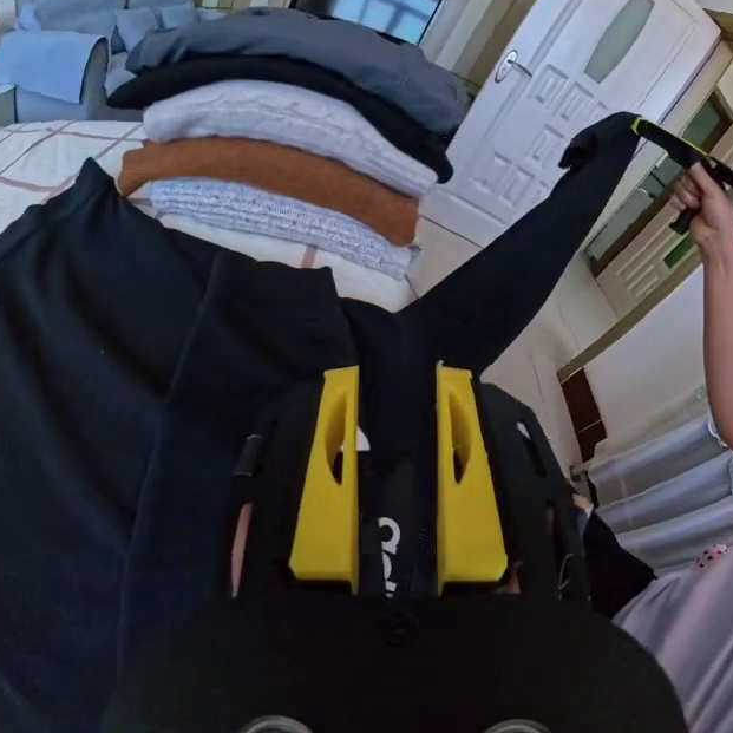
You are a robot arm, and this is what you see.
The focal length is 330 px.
depth of the surface at <652, 188> about 238.6 cm
Give me the range from the camera to the surface at <666, 432>. about 96.5 cm
Is the surface at <665, 437> in excess of 40 cm from the lens? Reply YES or NO. YES
Report the depth value at the surface at <434, 237>. about 183.6 cm
Estimate the distance from the camera to the surface at <335, 111>. about 32.1 cm
